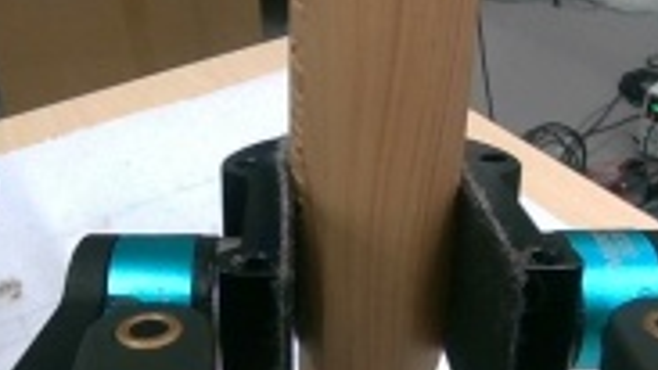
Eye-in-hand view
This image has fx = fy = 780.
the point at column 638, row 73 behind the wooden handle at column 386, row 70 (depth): 1996 millimeters
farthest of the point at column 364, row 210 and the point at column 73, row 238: The point at column 73, row 238
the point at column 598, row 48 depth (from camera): 2269 millimeters
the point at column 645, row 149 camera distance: 1751 millimeters
